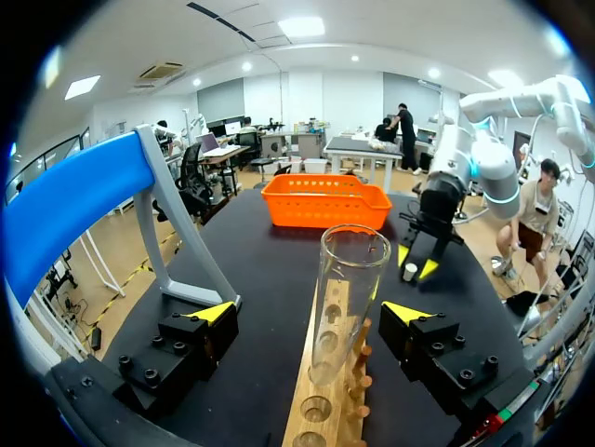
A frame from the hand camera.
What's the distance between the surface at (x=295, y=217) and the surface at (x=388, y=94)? 5.34 metres
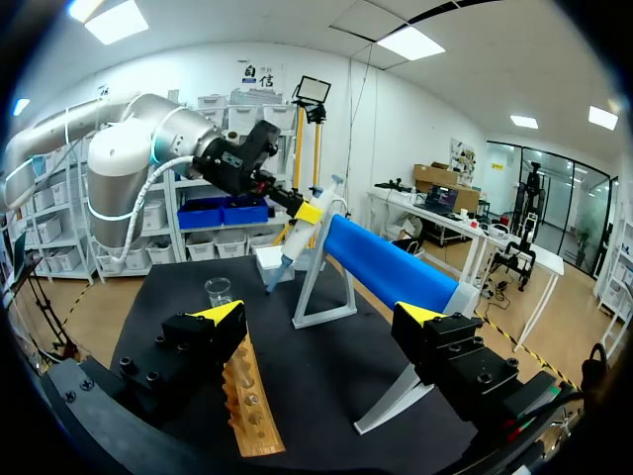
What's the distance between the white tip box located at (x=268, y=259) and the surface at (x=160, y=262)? 1.74 metres
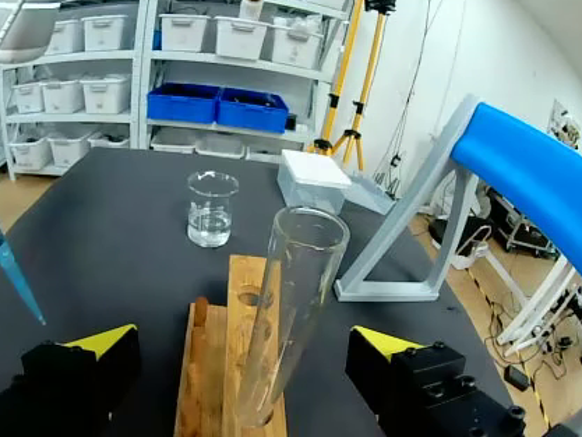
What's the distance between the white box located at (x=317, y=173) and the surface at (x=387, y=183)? 2.35 metres
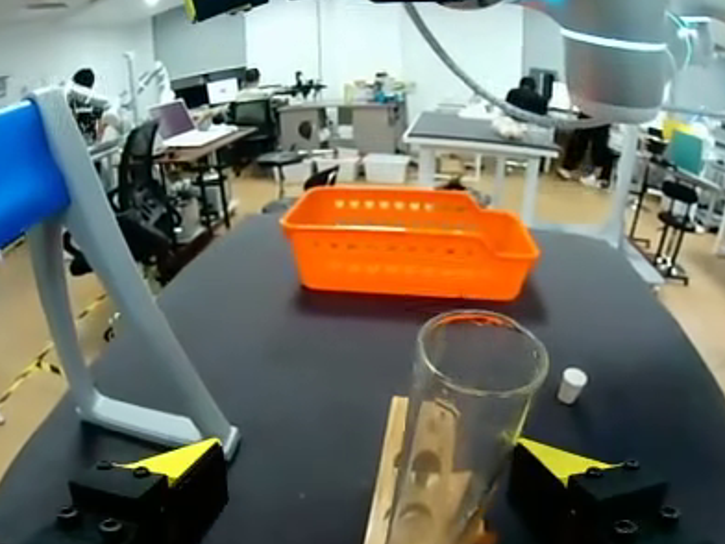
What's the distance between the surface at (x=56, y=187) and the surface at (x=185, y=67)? 6.27 metres
